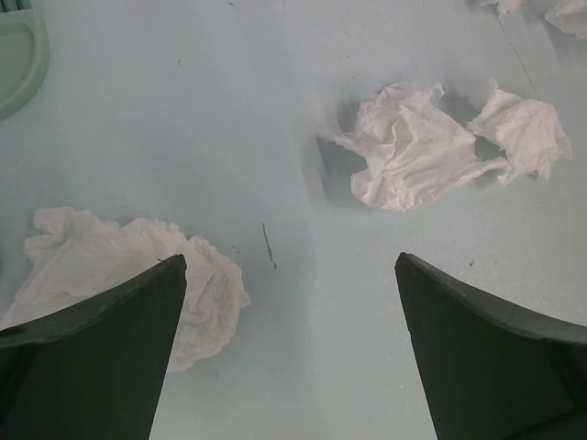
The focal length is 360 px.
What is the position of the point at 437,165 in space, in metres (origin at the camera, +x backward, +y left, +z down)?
(-0.202, -0.080, -0.032)

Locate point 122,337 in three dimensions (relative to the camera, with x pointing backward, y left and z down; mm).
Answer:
(-93, 46, 30)

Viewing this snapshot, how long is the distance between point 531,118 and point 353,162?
0.11 m

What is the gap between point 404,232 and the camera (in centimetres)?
20.8

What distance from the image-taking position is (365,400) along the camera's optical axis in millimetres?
191

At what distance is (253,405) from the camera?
182 mm

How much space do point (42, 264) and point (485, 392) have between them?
19.3cm

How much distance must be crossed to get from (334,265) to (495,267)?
100mm

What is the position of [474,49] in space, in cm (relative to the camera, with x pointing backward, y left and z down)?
(-23.3, -11.7, -11.4)

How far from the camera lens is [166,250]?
7.18 inches

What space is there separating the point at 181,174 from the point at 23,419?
0.14 meters

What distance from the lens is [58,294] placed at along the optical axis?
0.548 ft

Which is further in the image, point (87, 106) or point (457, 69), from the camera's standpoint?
point (457, 69)

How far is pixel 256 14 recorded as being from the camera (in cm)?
21.1

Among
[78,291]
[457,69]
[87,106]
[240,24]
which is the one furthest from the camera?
[457,69]

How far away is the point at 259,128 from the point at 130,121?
0.07 m

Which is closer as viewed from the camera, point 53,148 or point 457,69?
point 53,148

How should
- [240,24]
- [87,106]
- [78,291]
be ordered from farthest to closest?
[240,24]
[87,106]
[78,291]

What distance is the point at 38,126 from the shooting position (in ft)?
0.60

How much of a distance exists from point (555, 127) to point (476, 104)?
0.191 ft

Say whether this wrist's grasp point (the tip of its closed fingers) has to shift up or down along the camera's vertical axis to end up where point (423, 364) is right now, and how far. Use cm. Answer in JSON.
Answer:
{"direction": "down", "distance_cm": 2.9}

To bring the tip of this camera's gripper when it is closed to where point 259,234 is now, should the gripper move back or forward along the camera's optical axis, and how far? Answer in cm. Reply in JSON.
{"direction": "forward", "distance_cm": 4.5}

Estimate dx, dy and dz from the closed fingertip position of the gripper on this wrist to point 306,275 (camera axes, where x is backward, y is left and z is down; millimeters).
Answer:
(-46, -7, 11)

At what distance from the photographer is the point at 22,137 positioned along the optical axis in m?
0.18

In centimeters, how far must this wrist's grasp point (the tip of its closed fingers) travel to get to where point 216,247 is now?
5.7

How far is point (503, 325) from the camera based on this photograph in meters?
0.08

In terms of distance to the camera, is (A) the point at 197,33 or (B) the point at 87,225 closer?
(B) the point at 87,225
